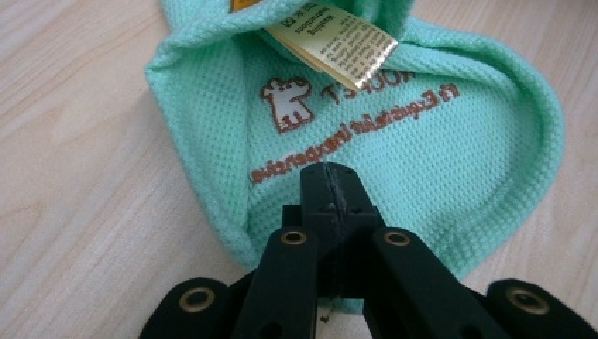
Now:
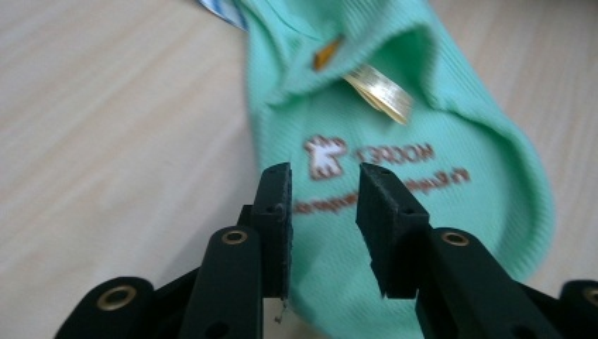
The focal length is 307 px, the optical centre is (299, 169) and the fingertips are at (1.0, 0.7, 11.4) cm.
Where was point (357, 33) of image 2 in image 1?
out of view
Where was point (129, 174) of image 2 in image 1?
[89, 99]
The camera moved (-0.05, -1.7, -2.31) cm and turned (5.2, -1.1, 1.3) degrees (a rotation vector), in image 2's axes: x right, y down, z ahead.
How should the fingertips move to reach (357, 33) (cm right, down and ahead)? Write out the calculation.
Same point in image 1: out of view, so can't triangulate
Estimated depth ~ 16.1 cm
Right of the camera = (x - centre x) * depth / focal length = (357 - 299) * 16.1 / 307 = 3.0 cm
Down from the camera = (y - centre y) * depth / focal length = (33 - 169) * 16.1 / 307 = -7.1 cm
From the fingertips = (right, down, depth) - fingertips = (3.0, -7.1, 16.1) - (1.0, 0.7, 11.4) = (2.0, -7.8, 4.7) cm
If I closed now, would that point be between the fingertips? no
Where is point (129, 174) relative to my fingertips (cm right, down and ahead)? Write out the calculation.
Same point in image 1: (89, 99)
Lens distortion: small
Corrected for the turn = (89, 99) rotated by (-5.2, 1.1, -1.3) degrees = (100, 133)
Disparity in y = 133 - 174 = -41 px
Pixels from centre = 133 - 169 = -36 px
Depth = (focal length * move down - pixels from centre * move ahead) / disparity = (307 * (-1.7) - (-36) * (-2.31)) / (-41) = (-521.9 - 83.16) / (-41) = -605.06 / (-41) = 14.8 cm
Right of the camera = (x - centre x) * depth / focal length = (129 - 299) * 14.8 / 307 = -8.2 cm
Down from the camera = (y - centre y) * depth / focal length = (174 - 169) * 14.8 / 307 = 0.2 cm
From the fingertips = (right, down, depth) - fingertips = (-8.2, 0.2, 14.8) - (1.0, 0.7, 11.4) = (-9.2, -0.5, 3.4) cm
If I closed now, would that point be between the fingertips? no
